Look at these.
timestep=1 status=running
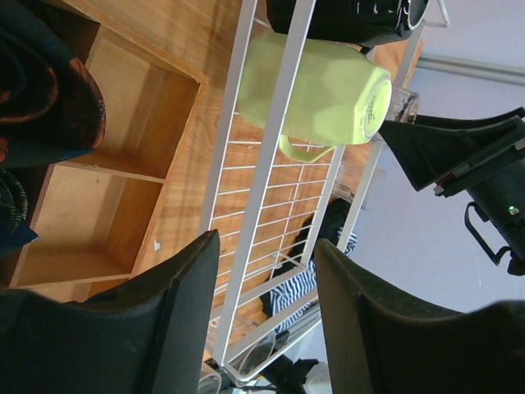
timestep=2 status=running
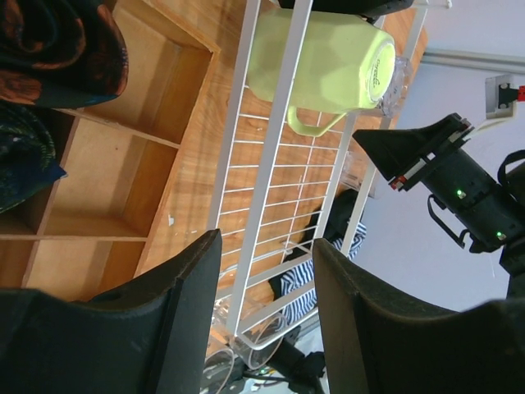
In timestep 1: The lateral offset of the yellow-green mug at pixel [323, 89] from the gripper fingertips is 0.038 meters right.
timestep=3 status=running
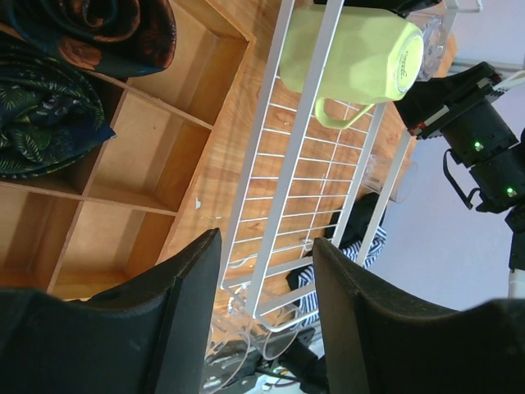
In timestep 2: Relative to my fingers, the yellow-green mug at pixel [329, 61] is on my right.
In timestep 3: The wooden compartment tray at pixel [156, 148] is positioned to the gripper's left.
